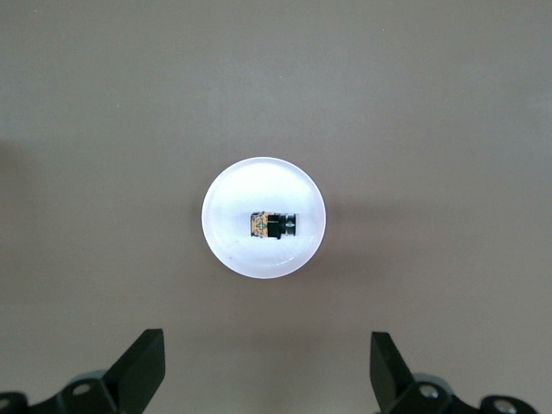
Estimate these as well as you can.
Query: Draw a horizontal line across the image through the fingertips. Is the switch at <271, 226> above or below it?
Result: Above.
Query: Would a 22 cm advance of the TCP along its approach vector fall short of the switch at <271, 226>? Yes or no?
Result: Yes.
